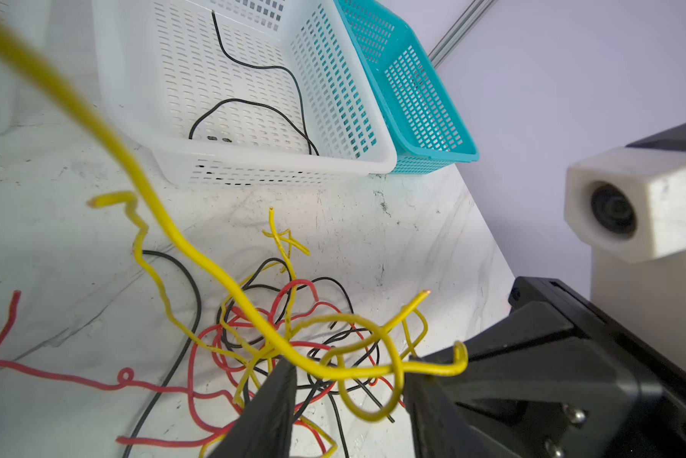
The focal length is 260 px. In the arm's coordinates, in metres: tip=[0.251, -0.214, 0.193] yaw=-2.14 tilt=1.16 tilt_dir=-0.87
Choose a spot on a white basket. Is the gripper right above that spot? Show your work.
White basket: at (167, 72)
Going straight down, the gripper lands at: (238, 396)
Error right in the picture ≈ -0.146 m
Error up in the picture ≈ 0.290 m
Picture right, in the arm's axes = (cos(yaw), sin(yaw)) = (cos(-2.14), sin(-2.14)) = (-0.539, -0.842)
Picture up, in the arm's axes = (-sin(yaw), cos(yaw)) = (0.842, -0.539)
Move = error right * picture right + error up * picture up = -0.146 * (-0.539, -0.842) + 0.290 * (0.842, -0.539) = (0.323, -0.033) m
New position = tip + move = (0.251, -0.214) + (0.323, -0.033) = (0.574, -0.247) m
Length of the move = sqrt(0.323^2 + (-0.033)^2) = 0.325 m
Lined up (within 0.02 m)? 0.325 >= 0.02, so no
